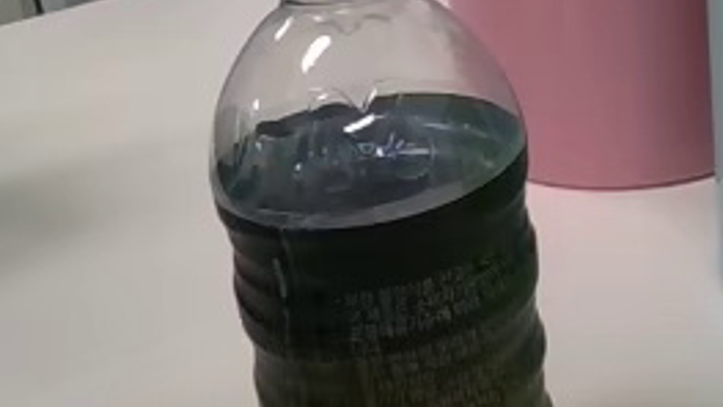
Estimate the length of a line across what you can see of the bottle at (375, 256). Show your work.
Actual size ≈ 6.3 cm
Edge pixels: (236, 271), (534, 241)
Size in pixels = √((534 − 236)² + (271 − 241)²) = 300 px
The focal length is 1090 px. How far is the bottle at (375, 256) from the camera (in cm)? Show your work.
Distance from the camera = focal length × actual size ÷ size in pixels = 1090 × 6.3 ÷ 300 = 22.9 cm
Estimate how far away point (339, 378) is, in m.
0.221
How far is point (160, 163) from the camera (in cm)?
56.7
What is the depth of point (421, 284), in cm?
21.3
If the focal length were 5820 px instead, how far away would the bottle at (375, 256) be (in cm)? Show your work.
Distance from the camera = focal length × actual size ÷ size in pixels = 5820 × 6.3 ÷ 300 = 122.2 cm
